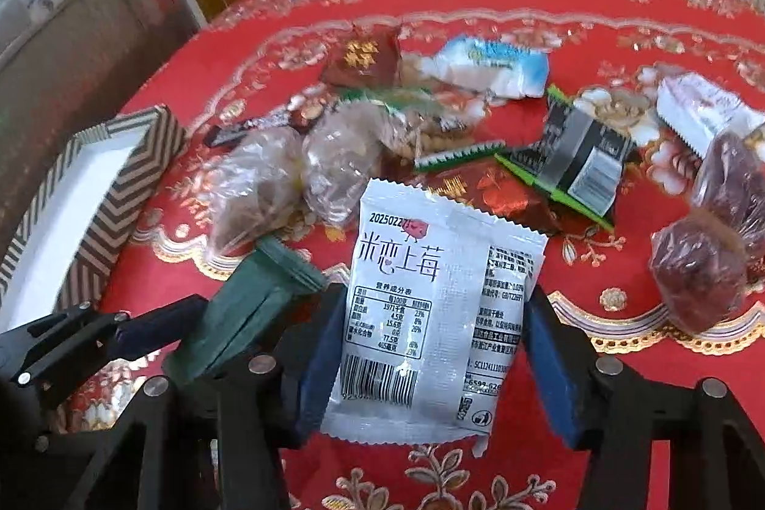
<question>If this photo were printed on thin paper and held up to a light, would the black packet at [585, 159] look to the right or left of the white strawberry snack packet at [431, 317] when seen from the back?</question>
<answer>left</answer>
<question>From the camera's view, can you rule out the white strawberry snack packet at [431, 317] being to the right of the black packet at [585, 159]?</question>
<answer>yes</answer>
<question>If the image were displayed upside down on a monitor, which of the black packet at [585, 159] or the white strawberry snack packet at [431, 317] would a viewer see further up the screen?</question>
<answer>the white strawberry snack packet</answer>
